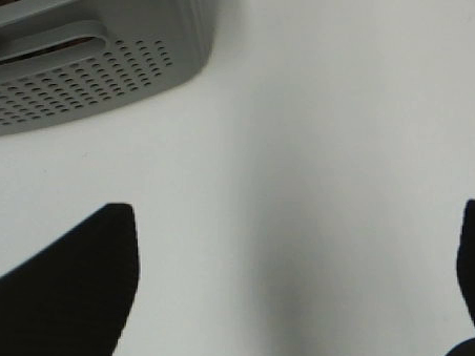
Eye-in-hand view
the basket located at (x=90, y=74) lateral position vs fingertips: 5.4 inches to the left.
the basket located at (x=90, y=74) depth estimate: 13.9 inches.
